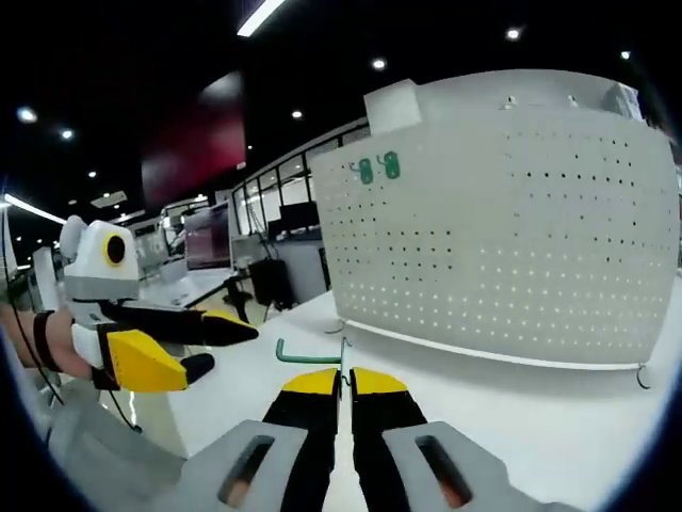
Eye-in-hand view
Which one's nearer, the spot at x=296, y=194 or the white pegboard panel @ x=512, y=235? Tell me briefly.
Answer: Going with the white pegboard panel @ x=512, y=235.
Range to the spot at x=478, y=224? Use millimeters. Tell me briefly.
Answer: It's roughly 265 mm from the lens.
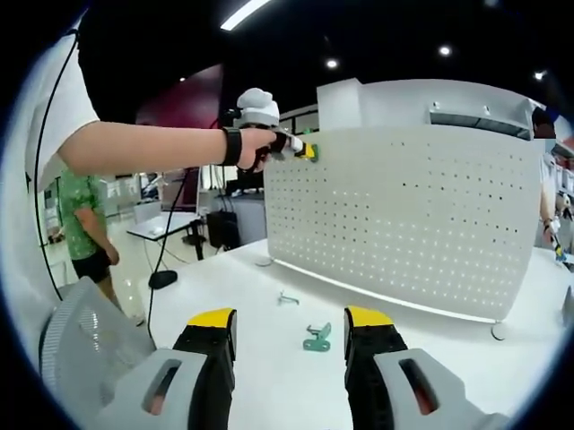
Which one's nearer, the spot at x=296, y=193 or the spare green hook @ x=316, y=346? Tell me briefly.
Answer: Going with the spare green hook @ x=316, y=346.
Range to the white counter @ x=269, y=357? Use millimeters. Tell me briefly.
Answer: It's roughly 245 mm from the lens.
